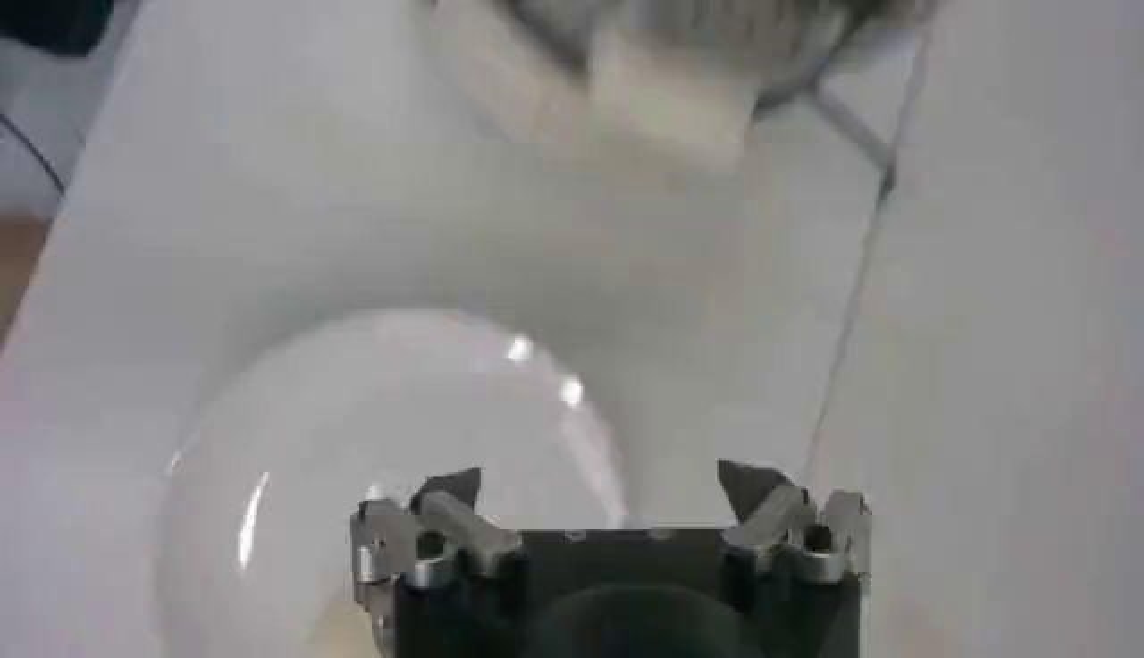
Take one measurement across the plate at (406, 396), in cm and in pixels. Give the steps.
True size ≈ 29.2 cm
Opposite edges: (156, 566), (577, 377)
Apparent size = √((577 - 156)² + (566 - 377)²) = 461 px
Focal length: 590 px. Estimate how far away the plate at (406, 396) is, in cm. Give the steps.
Depth = focal length × true size / apparent size = 590 × 29.2 / 461 = 37.4 cm
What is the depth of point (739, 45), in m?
0.256
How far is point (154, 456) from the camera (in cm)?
36.3
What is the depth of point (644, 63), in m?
0.252
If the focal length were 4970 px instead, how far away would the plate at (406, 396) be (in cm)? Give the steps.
Depth = focal length × true size / apparent size = 4970 × 29.2 / 461 = 314.8 cm
